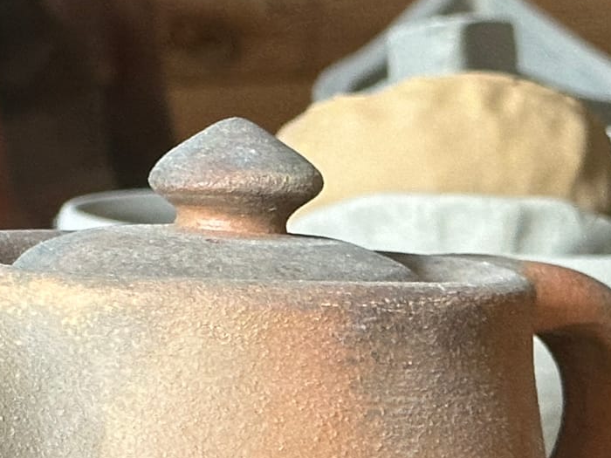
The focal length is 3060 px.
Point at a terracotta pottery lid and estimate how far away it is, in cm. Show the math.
Pixel: (220, 221)
Endpoints: (14, 263), (401, 263)
Apparent span = 401 − 14 = 387 px
Real span ≈ 7.7 cm
Distance = focal length × real span / apparent span = 3060 × 7.7 / 387 = 60.9 cm
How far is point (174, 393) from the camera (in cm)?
58.2
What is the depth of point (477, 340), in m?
0.59
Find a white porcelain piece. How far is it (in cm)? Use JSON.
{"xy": [506, 3], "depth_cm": 125.5}
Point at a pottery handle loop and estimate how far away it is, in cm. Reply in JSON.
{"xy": [597, 402], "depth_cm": 65.1}
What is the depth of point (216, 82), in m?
1.60
